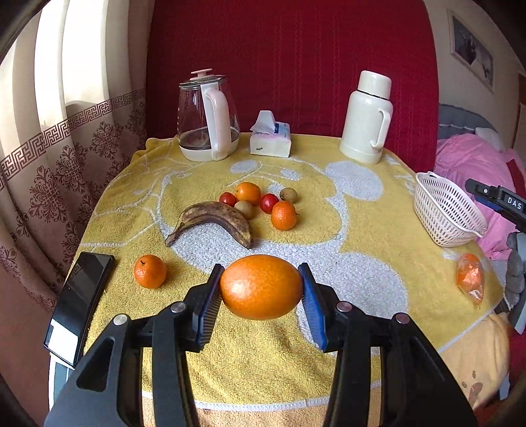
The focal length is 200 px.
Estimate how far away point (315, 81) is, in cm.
79.4
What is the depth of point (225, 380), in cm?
13.3
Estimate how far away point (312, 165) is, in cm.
42.3
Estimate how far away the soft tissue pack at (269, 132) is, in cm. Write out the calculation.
Real size ≈ 8.7 cm
Edges: (252, 131), (290, 135)
Apparent size = √((290 - 252)² + (135 - 131)²) = 38 px
Distance = focal length · real size / apparent size = 200 · 8.7 / 38 = 45.8 cm
